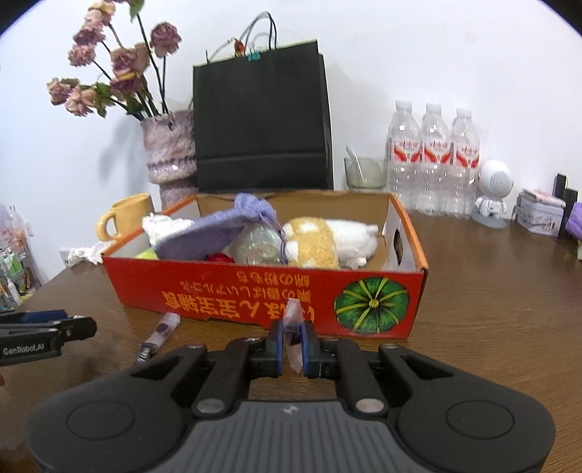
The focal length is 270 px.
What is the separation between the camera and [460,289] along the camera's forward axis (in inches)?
10.70

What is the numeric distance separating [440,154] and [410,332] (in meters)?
0.369

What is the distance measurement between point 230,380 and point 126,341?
9.15 inches

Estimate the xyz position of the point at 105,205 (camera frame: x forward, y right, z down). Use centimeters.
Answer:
(74.6, -62.9, -19.0)

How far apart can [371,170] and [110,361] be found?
1.649ft

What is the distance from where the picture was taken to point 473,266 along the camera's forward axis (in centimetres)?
31.0

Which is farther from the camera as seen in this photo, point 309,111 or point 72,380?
point 309,111

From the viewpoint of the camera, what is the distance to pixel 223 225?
260 mm

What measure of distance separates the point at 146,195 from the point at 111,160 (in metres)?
0.321

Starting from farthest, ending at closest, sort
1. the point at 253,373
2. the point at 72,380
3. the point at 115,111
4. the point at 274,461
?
the point at 115,111 > the point at 72,380 > the point at 253,373 > the point at 274,461

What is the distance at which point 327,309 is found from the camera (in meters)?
0.214

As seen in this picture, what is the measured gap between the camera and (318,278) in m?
0.200

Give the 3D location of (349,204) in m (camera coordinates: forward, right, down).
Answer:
(0.393, 0.086, -0.086)

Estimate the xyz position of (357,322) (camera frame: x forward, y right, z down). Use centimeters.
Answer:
(21.5, 5.4, 5.0)

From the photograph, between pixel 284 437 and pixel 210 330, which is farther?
pixel 210 330

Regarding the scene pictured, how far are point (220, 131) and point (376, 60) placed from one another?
0.340m

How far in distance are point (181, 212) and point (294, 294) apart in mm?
283

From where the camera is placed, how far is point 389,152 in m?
0.464

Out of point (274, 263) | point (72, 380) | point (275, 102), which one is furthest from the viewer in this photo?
point (275, 102)

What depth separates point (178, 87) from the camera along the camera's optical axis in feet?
1.697

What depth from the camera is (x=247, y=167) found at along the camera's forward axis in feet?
1.537

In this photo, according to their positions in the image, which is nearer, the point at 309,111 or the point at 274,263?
the point at 274,263

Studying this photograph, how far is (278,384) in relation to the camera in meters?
0.190
